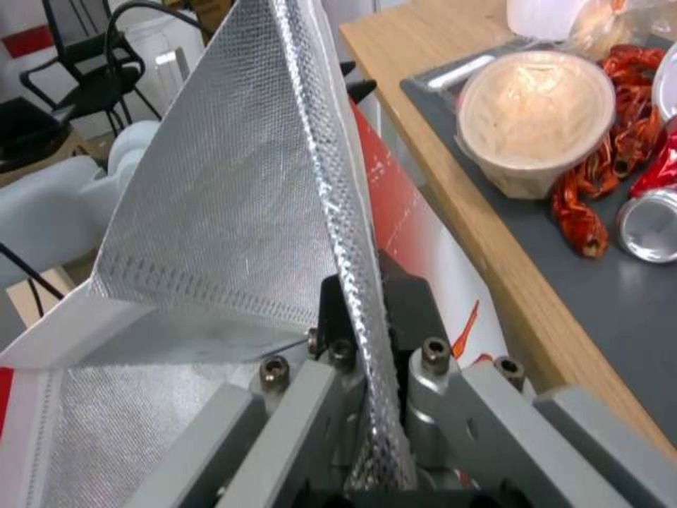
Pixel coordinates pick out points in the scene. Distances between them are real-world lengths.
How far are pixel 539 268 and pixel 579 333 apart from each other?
59mm

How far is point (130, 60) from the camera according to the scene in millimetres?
2104

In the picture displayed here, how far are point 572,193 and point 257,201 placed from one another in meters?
0.311

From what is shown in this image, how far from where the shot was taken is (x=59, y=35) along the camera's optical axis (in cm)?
192.4

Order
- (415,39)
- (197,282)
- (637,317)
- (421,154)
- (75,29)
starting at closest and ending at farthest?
(197,282) → (637,317) → (421,154) → (415,39) → (75,29)

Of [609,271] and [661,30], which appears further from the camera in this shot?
[661,30]

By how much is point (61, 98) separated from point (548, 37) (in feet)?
8.752

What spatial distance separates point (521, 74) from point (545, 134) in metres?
0.075

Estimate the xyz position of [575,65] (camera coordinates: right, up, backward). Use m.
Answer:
(0.274, 0.166, -0.395)

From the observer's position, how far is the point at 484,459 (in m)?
0.075

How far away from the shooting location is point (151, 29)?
2294mm

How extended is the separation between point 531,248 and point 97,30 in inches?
99.24

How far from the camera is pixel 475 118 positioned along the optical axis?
0.384 meters

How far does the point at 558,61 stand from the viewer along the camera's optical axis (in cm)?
41.2

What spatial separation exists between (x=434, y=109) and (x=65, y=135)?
175.8 cm

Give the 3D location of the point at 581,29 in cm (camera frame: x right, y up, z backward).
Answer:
(36.2, 25.5, -51.0)

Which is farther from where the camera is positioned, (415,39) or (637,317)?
(415,39)

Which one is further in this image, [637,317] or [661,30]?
[661,30]

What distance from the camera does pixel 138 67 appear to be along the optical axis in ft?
6.918

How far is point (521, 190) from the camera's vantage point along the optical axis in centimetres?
34.8

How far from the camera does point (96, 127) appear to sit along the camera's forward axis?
254.1cm

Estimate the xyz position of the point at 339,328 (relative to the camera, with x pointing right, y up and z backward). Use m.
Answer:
(0.000, -0.017, -0.105)

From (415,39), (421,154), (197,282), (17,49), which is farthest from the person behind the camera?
(17,49)
